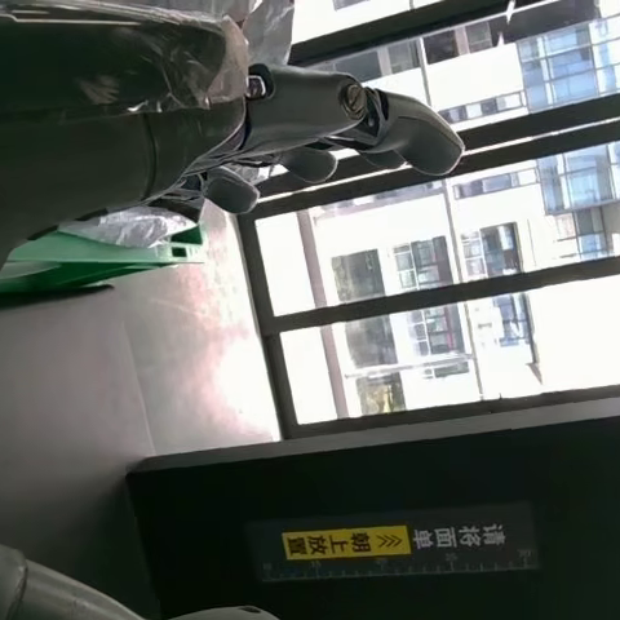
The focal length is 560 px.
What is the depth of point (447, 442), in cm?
37.0
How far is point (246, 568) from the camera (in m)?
0.41
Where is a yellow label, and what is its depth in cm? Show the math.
Location: (358, 541)
Edge pixels: (285, 547), (409, 539)
Size in pixels = sqrt((409 - 285)^2 + (547 - 539)^2) = 124 px
Physical size ≈ 9.0 cm
Depth = focal length * physical size / size in pixels = 560 * 9.0 / 124 = 40.6 cm
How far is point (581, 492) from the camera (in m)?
0.35
